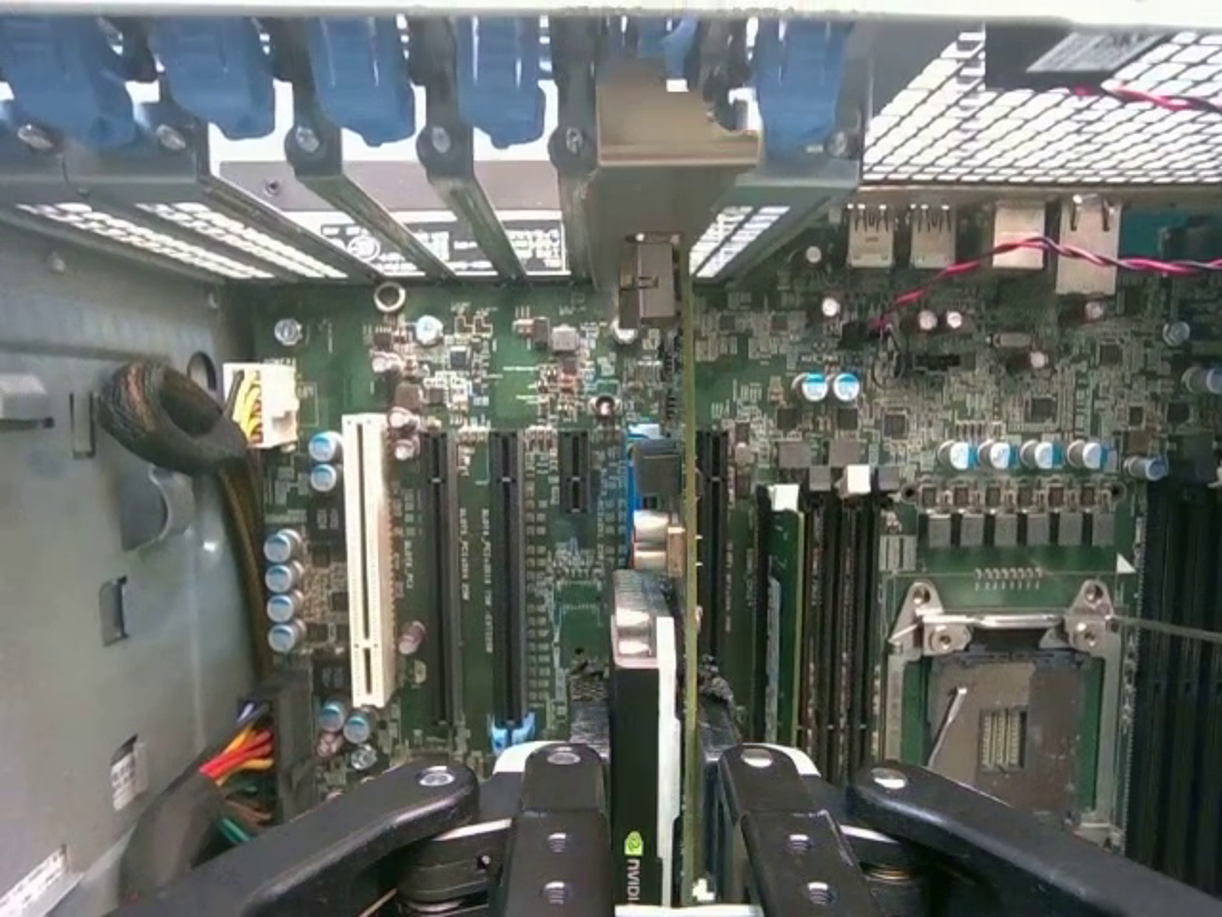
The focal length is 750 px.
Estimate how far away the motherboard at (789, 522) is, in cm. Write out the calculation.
Physical span ≈ 27.4 cm
Edge pixels: (266, 485), (1143, 547)
Apparent span = √((1143 − 266)² + (547 − 485)²) = 879 px
Distance from the camera = focal length × physical span ÷ apparent span = 750 × 27.4 ÷ 879 = 23.4 cm
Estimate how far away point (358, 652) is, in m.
0.22
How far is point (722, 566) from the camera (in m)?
0.23
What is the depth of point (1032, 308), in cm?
22.7
